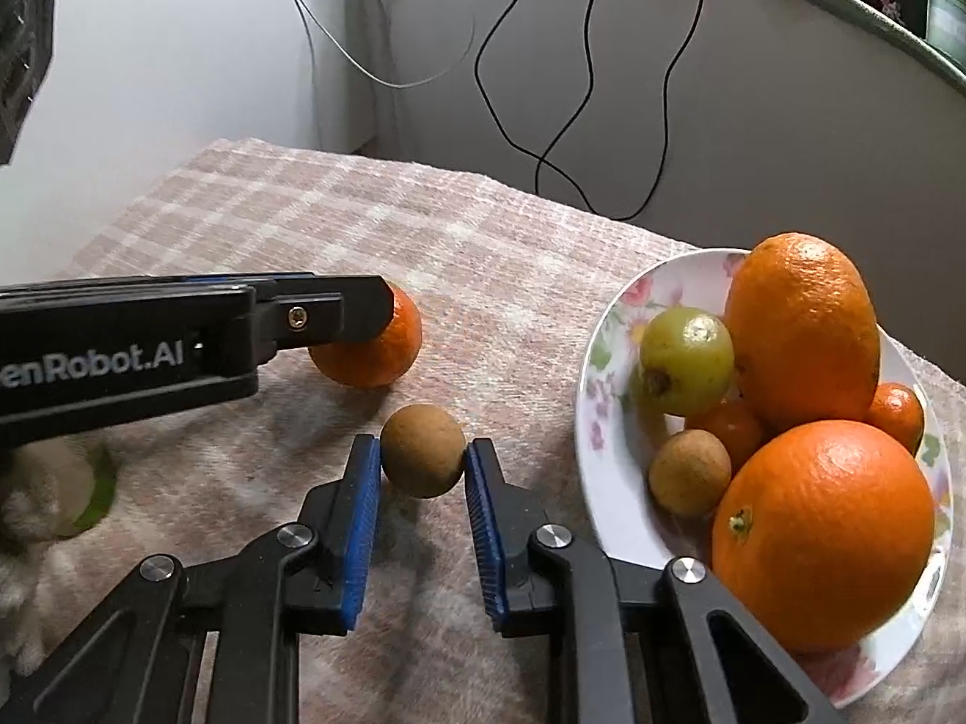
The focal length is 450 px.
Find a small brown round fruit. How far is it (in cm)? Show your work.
Position in the image: (423, 447)
Endpoints: (415, 498), (428, 403)
Apparent span = sqrt((428 - 415)**2 + (498 - 403)**2) = 96 px
Real span ~ 2.7 cm
Depth = focal length * real span / apparent span = 450 * 2.7 / 96 = 12.7 cm
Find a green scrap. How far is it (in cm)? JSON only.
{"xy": [98, 494], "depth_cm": 13.5}
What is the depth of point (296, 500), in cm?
14.1
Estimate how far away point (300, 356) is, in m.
0.182
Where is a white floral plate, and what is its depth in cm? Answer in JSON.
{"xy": [606, 344], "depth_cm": 13.5}
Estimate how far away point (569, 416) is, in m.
0.155
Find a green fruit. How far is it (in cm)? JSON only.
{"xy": [686, 348], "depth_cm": 11.4}
